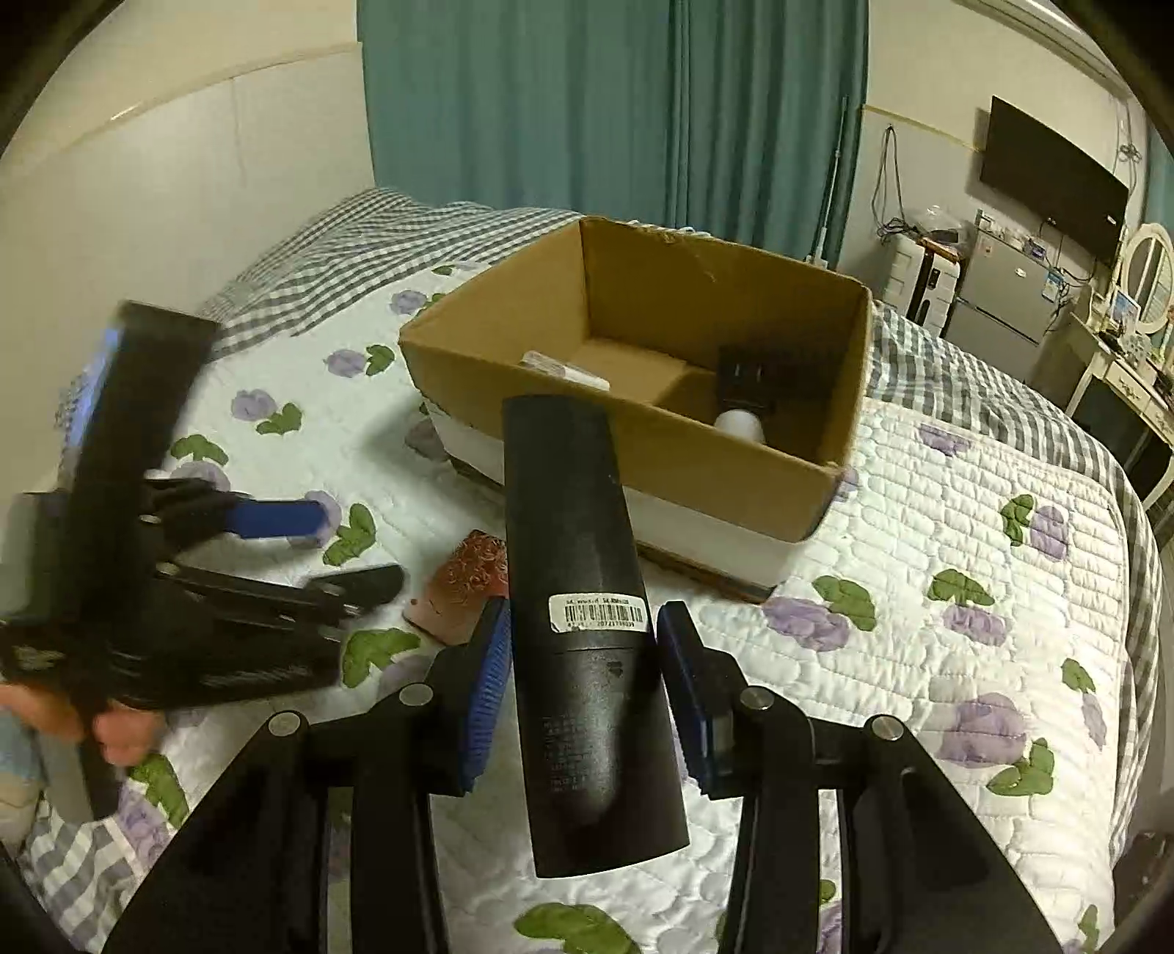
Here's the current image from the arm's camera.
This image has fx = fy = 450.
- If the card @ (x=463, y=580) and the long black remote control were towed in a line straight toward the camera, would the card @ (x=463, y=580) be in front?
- no
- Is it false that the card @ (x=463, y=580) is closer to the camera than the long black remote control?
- yes
